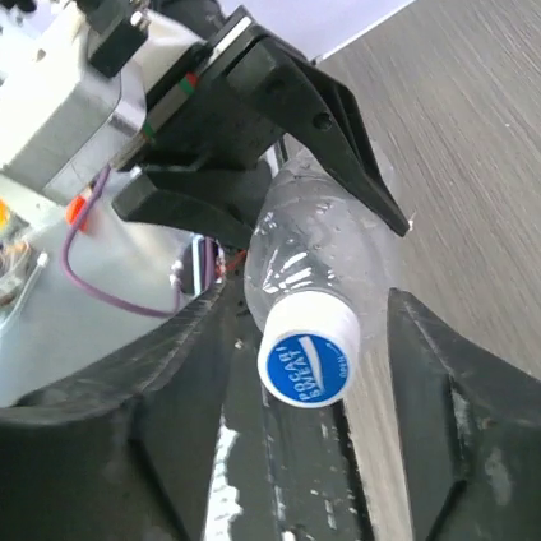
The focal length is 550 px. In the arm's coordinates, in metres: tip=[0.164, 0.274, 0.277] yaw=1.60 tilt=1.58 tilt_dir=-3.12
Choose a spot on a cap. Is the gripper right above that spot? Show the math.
Cap: at (310, 346)
Going straight down, the gripper lands at: (337, 326)
Offset right in the picture ~ -0.008 m
Offset up in the picture ~ -0.005 m
Picture right, in the arm's axes = (cos(yaw), sin(yaw)) = (cos(1.60), sin(1.60)) = (-0.029, 1.000)
Picture up, in the arm's axes = (-sin(yaw), cos(yaw)) = (-1.000, -0.029)
Move = offset right * picture right + offset up * picture up = -0.008 * (-0.029, 1.000) + (-0.005) * (-1.000, -0.029) = (0.005, -0.008) m
New position = tip + move = (0.164, 0.274) + (0.005, -0.008) = (0.169, 0.266) m
Length of the move = sqrt(0.005**2 + (-0.008)**2) = 0.009 m
Lined up (within 0.02 m)? 0.009 < 0.02, so yes
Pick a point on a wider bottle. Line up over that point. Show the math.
Wider bottle: at (322, 263)
Going straight down, the gripper lands at: (337, 326)
Offset right in the picture ~ -0.013 m
Offset up in the picture ~ 0.036 m
Picture right, in the arm's axes = (cos(yaw), sin(yaw)) = (cos(1.60), sin(1.60)) = (-0.029, 1.000)
Picture up, in the arm's axes = (-sin(yaw), cos(yaw)) = (-1.000, -0.029)
Move = offset right * picture right + offset up * picture up = -0.013 * (-0.029, 1.000) + 0.036 * (-1.000, -0.029) = (-0.036, -0.014) m
New position = tip + move = (0.164, 0.274) + (-0.036, -0.014) = (0.128, 0.260) m
Length of the move = sqrt((-0.036)**2 + (-0.014)**2) = 0.039 m
Already lined up (within 0.02 m)? 0.039 >= 0.02, so no
